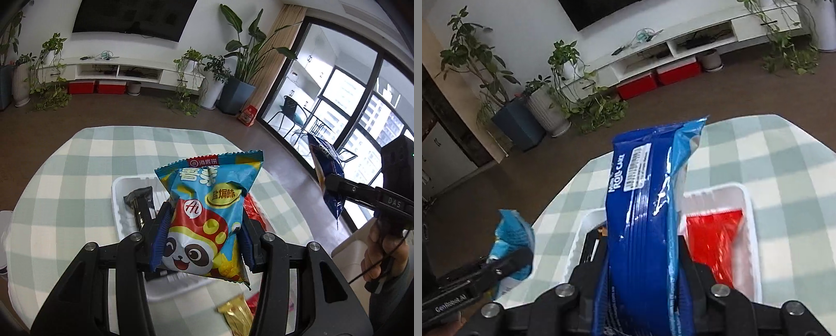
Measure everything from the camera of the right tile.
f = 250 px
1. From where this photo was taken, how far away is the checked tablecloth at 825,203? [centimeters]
Approx. 25.2 cm.
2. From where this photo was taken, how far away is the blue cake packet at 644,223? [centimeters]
Approx. 9.5 cm.
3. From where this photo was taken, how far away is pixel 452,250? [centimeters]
Approx. 191.6 cm.
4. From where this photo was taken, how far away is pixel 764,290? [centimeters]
Approx. 22.5 cm.
